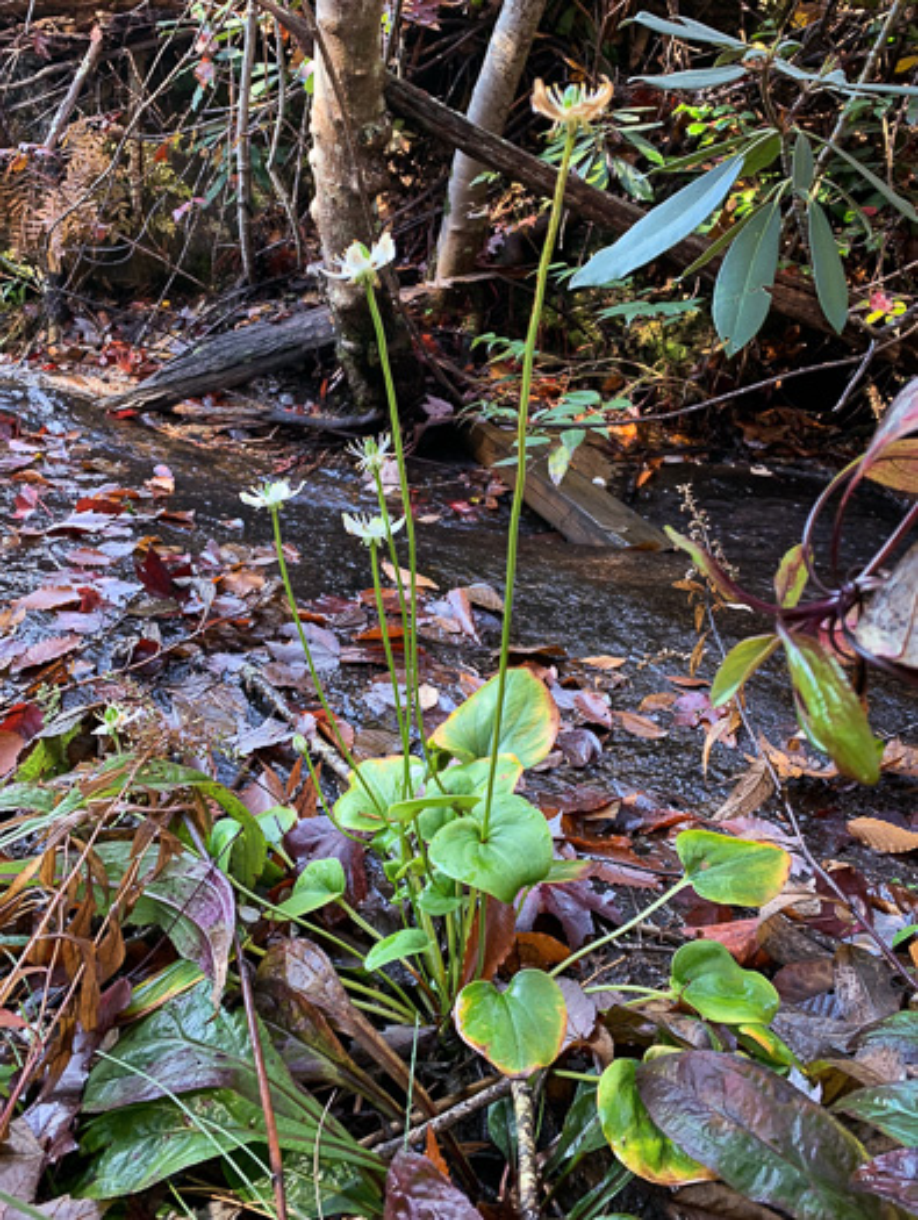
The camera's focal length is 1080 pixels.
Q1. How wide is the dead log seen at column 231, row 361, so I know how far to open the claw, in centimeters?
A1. about 10.6 centimeters

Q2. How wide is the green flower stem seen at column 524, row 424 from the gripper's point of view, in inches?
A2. about 0.1 inches

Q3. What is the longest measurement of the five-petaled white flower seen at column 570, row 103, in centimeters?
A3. about 2.7 centimeters

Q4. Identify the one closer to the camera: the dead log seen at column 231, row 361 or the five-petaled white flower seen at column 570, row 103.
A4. the five-petaled white flower

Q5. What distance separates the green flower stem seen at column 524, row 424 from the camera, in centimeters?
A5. about 42.4 centimeters

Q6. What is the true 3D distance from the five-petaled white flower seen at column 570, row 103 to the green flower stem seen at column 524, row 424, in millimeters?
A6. about 116 millimeters

